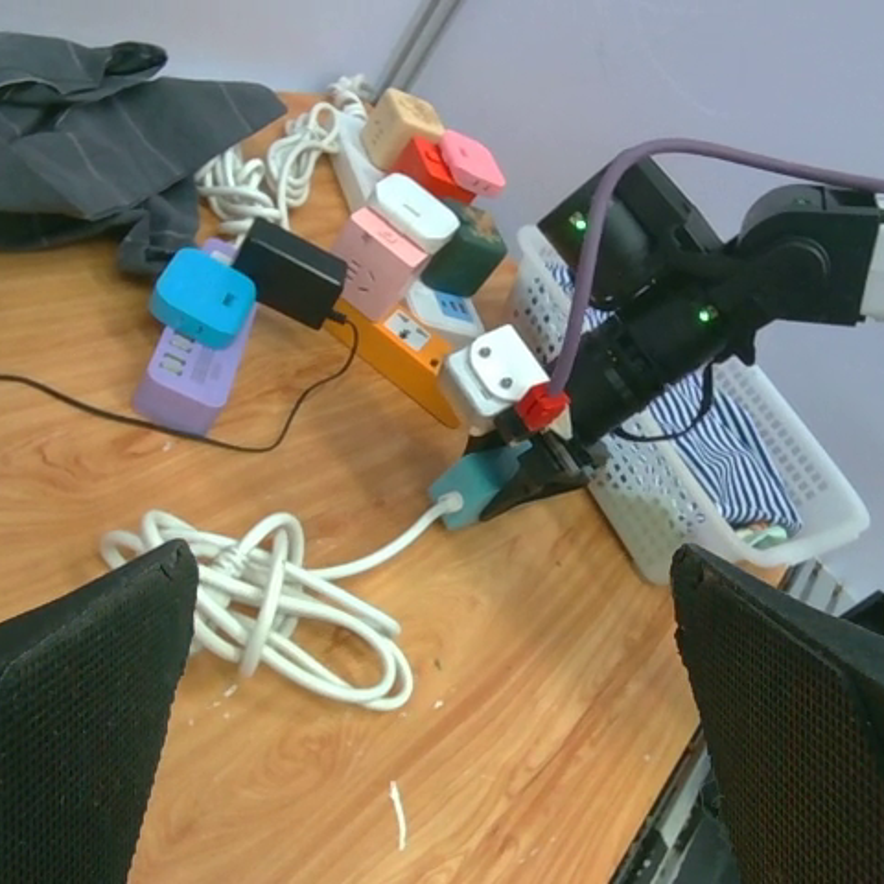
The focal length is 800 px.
Do you know how wide the black adapter seen at (295, 271) is? A rough figure will do. Don't use digits.
Seven centimetres.

